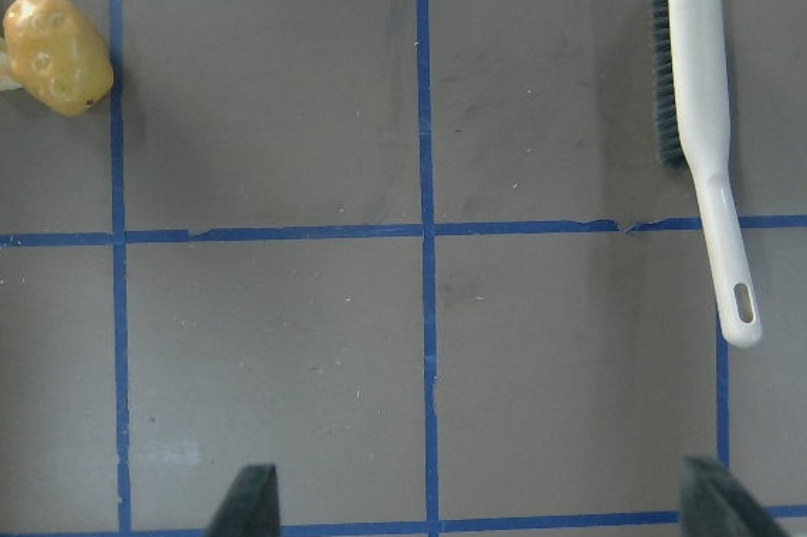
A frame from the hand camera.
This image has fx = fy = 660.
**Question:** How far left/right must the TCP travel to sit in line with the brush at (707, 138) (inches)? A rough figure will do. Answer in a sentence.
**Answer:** The TCP must translate sideways to align with the brush at (707, 138), by 7 inches to the right.

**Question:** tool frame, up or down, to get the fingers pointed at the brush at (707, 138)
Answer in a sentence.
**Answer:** For pointing at the brush at (707, 138), the required vertical shift in the gripper's frame is up.

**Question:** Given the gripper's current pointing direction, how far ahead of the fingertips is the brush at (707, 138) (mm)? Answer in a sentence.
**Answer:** The approach depth from the fingertips to the brush at (707, 138) is about 324 millimetres.

